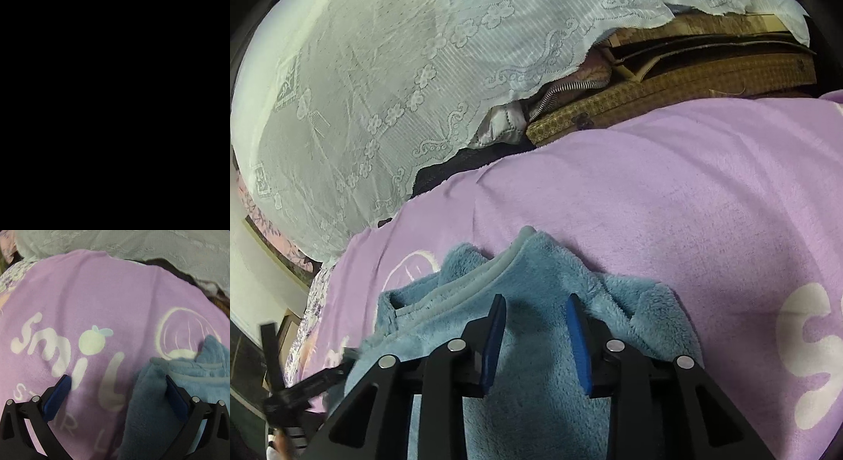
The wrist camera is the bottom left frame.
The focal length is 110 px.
Q1. For the log: distance between the white printed circle @ (187, 334) and the purple blanket @ (85, 297)?
A1. 17.8 centimetres

Q2. For the log: distance between the spot at (154, 381) and the spot at (72, 335)?
A2. 10.4 centimetres

Q3. For the log: distance between the spot at (27, 387) and the spot at (53, 267)?
A3. 32.0 centimetres

Q4. For the log: distance between the spot at (97, 283) and the spot at (135, 353)?
A4. 14.3 centimetres

Q5. How far is the spot at (151, 274) from me, looking through this camera?
A5. 20.9 centimetres

Q6. Say the depth of the purple blanket @ (85, 297).
A6. 15.5 centimetres

Q7. Camera-to-white printed circle @ (187, 334) range?
A7. 15.2 centimetres

